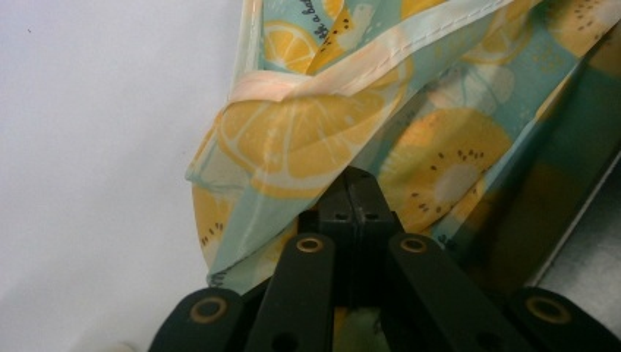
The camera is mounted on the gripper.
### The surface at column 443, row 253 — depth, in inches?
2.7 in

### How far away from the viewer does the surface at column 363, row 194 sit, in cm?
8.9 cm

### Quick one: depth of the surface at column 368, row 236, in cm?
7.9 cm

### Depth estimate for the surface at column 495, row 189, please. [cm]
9.6 cm

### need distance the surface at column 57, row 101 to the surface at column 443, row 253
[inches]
6.3 in

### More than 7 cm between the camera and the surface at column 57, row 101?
yep

